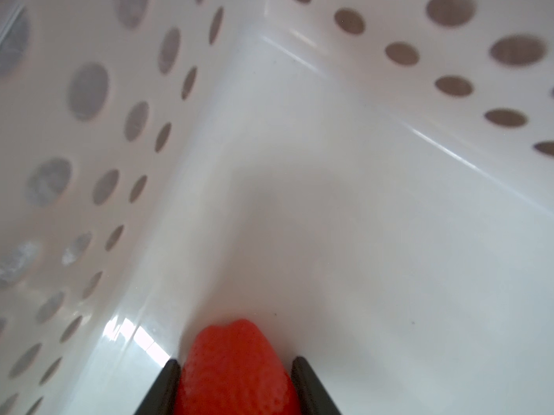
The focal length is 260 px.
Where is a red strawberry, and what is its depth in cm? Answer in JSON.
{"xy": [236, 412], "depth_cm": 7.1}
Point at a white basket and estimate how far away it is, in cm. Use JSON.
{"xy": [338, 205], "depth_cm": 9.1}
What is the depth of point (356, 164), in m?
0.09
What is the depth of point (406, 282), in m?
0.09
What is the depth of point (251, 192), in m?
0.09
